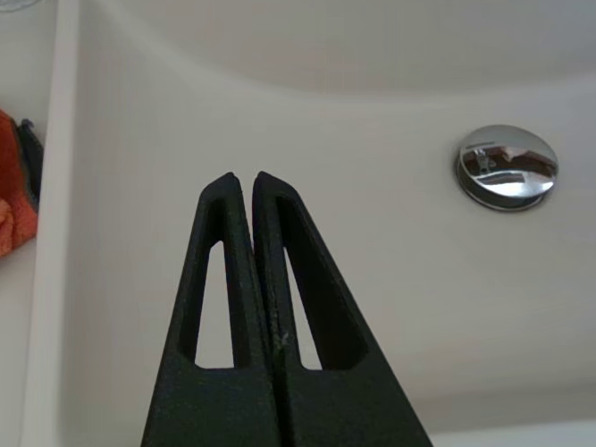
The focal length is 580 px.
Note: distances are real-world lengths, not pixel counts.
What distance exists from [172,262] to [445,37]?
271 mm

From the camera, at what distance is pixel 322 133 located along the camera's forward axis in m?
0.462

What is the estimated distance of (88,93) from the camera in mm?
332

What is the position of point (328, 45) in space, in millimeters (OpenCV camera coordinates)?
(21, -134, 443)

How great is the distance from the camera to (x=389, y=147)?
465mm

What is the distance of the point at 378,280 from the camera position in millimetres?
398

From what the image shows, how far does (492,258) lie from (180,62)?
0.855 ft

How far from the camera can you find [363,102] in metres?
0.476

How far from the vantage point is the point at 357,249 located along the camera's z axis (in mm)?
409

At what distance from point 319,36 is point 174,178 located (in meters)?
0.155

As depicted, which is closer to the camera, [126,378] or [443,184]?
[126,378]

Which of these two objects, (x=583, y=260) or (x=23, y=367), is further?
(x=583, y=260)

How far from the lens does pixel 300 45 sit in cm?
43.9

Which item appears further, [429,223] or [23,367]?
[429,223]

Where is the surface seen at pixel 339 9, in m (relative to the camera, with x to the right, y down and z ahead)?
(0.028, -0.154, 0.428)

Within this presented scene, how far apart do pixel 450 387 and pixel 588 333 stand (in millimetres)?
97

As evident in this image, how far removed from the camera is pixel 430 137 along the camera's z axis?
47.5cm

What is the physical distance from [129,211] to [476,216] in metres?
0.247

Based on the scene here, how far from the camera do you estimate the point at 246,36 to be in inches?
16.75

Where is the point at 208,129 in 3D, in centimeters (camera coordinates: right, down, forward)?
(-6.7, -7.0, 42.8)

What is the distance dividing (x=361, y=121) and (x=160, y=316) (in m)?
0.240
